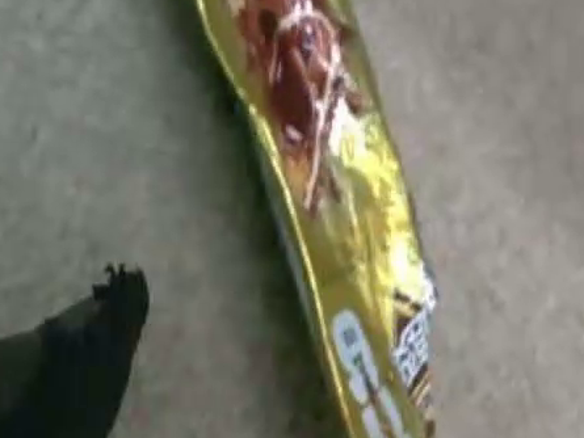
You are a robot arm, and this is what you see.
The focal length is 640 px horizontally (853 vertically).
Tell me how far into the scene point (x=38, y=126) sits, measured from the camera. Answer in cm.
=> 12.7 centimetres
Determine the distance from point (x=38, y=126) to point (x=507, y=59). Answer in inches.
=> 6.7 inches
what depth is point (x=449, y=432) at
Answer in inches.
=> 6.9 inches
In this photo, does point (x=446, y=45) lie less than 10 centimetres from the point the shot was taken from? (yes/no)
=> no
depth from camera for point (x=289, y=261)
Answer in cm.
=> 15.8 centimetres
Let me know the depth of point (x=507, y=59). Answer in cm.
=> 23.4 centimetres
